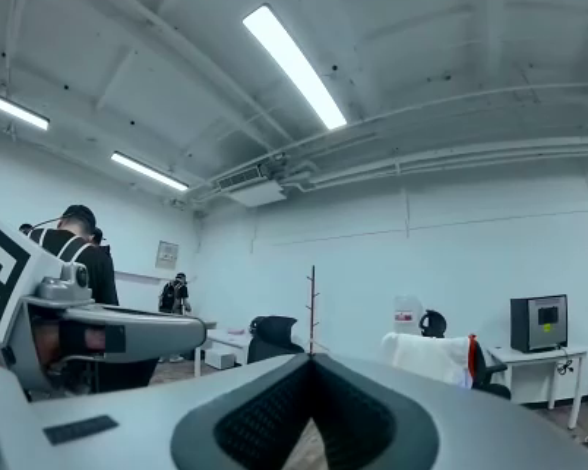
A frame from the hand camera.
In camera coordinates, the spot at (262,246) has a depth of 3.63 m.
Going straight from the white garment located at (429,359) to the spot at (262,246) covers 3.27 m.
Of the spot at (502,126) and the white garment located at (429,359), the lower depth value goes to the white garment located at (429,359).
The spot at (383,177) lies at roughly 2.78 m from the camera.
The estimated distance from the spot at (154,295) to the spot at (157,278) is 0.31 m.
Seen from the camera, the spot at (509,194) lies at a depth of 1.82 m.
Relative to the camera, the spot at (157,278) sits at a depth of 3.90 m.
